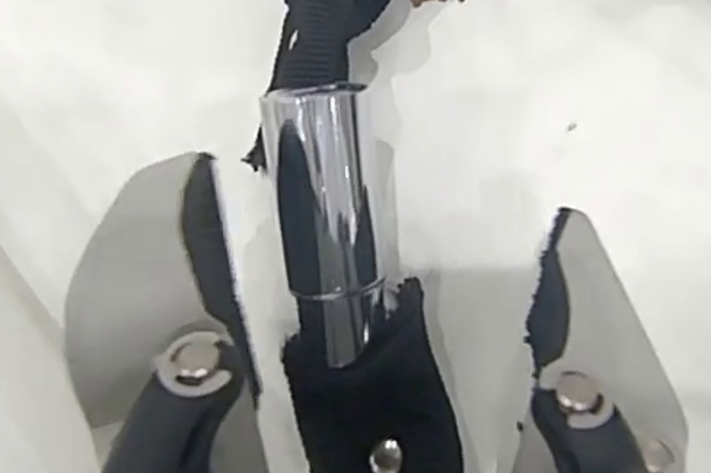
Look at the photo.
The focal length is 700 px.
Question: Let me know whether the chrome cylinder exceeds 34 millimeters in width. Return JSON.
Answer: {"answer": false}

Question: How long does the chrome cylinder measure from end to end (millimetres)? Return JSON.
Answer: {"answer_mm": 47}

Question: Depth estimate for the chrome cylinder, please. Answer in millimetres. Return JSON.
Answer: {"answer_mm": 118}

